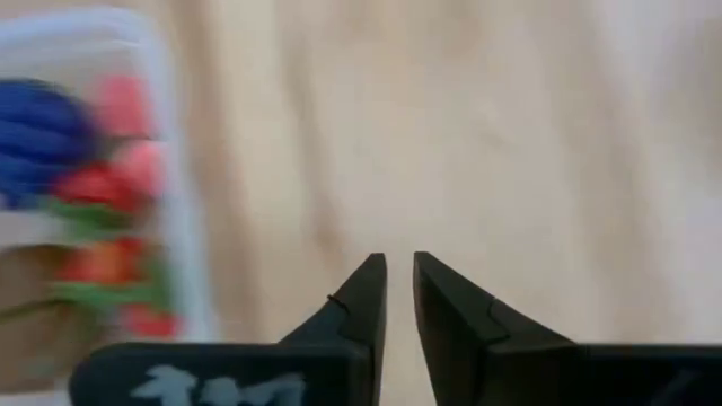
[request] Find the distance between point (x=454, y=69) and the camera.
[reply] About 22.3 centimeters from the camera.
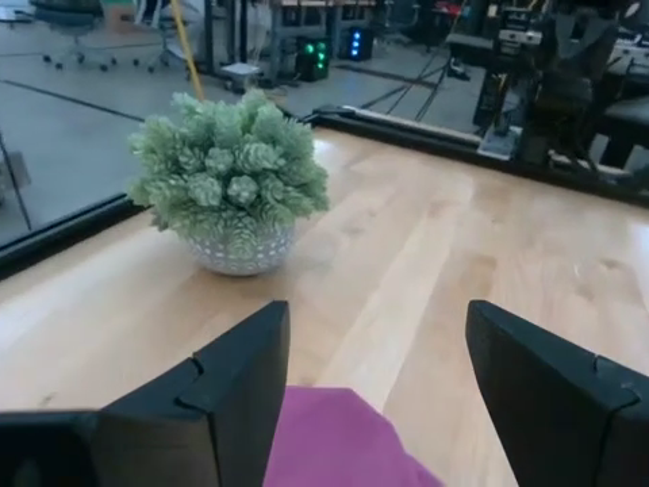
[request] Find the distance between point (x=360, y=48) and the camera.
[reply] About 470.8 centimeters from the camera.
